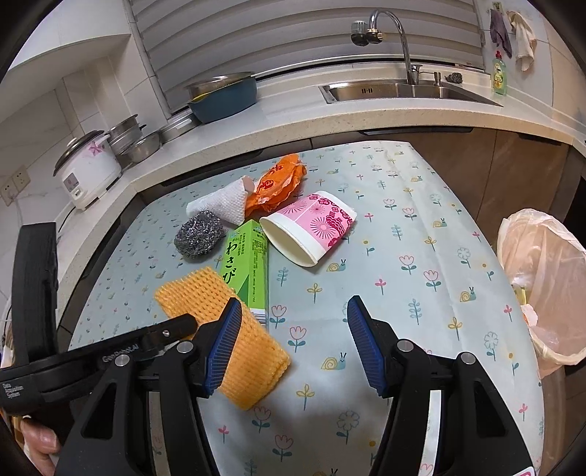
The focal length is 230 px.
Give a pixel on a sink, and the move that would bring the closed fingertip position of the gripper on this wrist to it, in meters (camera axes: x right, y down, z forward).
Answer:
[396, 90], offset (0.408, -0.665, 0.559)

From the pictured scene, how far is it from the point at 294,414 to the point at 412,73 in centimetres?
103.7

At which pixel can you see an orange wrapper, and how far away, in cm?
[278,179], 31.5 cm

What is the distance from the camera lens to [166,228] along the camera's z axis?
39.2 centimetres

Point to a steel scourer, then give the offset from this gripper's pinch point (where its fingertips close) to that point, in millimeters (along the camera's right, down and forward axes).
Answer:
(200,234), offset (-117, -51, 134)

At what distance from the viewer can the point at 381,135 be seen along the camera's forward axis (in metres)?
0.412

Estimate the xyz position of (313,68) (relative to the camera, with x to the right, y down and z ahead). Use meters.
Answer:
(0.081, -0.767, 0.756)

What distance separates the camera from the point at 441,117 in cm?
35.5

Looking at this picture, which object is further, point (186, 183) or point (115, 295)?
point (186, 183)

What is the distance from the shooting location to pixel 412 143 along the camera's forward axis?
424 millimetres

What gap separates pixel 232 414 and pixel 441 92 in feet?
3.599

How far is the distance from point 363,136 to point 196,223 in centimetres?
36.8

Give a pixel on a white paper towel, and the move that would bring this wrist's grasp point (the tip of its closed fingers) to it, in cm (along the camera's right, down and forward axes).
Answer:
(223, 201), offset (-9.5, -9.6, 16.2)

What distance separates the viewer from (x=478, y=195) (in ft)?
1.648

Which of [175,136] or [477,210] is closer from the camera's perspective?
[477,210]

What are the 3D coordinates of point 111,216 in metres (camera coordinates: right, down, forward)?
(-0.460, -0.076, 0.432)

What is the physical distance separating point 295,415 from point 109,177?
2.809 ft

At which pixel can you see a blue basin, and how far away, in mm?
[223, 95], 606 mm

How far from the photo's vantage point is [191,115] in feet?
2.337

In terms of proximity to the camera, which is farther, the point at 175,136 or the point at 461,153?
the point at 175,136

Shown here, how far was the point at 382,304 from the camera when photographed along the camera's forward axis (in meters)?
0.185

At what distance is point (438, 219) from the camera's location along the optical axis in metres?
0.230

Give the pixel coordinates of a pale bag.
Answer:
[542, 278]
